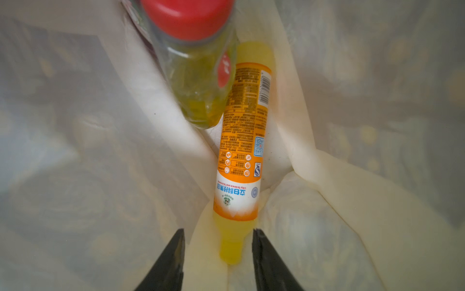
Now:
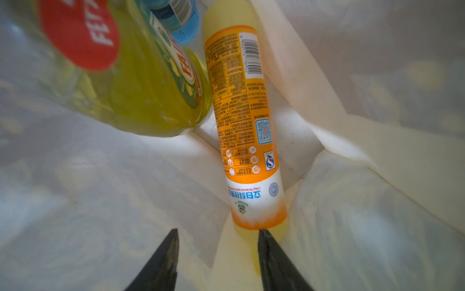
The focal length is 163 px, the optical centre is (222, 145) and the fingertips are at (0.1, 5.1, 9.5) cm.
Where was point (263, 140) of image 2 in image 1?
[257, 153]
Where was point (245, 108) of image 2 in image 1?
[251, 125]
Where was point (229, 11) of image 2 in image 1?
[257, 52]
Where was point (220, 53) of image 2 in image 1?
[244, 78]
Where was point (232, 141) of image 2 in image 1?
[234, 146]
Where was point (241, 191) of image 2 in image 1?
[230, 187]
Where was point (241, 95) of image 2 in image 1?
[251, 115]
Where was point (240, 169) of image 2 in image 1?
[235, 169]
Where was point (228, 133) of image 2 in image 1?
[232, 139]
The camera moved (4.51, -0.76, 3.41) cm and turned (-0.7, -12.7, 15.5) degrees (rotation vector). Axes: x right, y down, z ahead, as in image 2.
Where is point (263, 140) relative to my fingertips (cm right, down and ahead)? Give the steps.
Same point in image 1: (257, 153)
Lens distortion: small
With the camera's turn undone = (257, 153) rotated by (0.7, 12.7, -15.5) degrees = (298, 136)
Shift in x = 298 - 263 = 35 px
Pixels from centre = 298 - 222 = 76 px
Depth = (focal length * move right - pixels from centre * move ahead) / shift = (163 * 4.51 - 76 * 3.41) / 35 = (735.13 - 259.16) / 35 = 475.97 / 35 = 13.6 cm
Right of the camera = (x - centre x) * depth / focal length = (263 - 222) * 13.6 / 163 = 3.4 cm
Down from the camera = (y - centre y) * depth / focal length = (140 - 145) * 13.6 / 163 = -0.4 cm
From the fingertips = (right, down, depth) - fingertips = (3.4, -0.4, 13.6) - (0.1, 5.1, 9.5) = (3.3, -5.5, 4.1) cm
Between the fingers? no
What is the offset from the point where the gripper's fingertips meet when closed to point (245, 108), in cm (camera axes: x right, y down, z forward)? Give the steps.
Same point in image 1: (251, 125)
Lens distortion: small
With the camera's turn undone = (251, 125) rotated by (0.7, 12.7, -15.5) degrees = (283, 109)
Shift in x = 283 - 245 = 38 px
Pixels from centre = 283 - 222 = 61 px
Depth = (focal length * move right - pixels from centre * move ahead) / shift = (163 * 4.51 - 61 * 3.41) / 38 = (735.13 - 208.01) / 38 = 527.12 / 38 = 13.9 cm
Right of the camera: about 2.0 cm
Down from the camera: about -2.9 cm
From the fingertips = (right, down, depth) - fingertips = (2.0, -2.9, 13.9) - (0.1, 5.1, 9.5) = (1.9, -8.0, 4.4) cm
Between the fingers? no
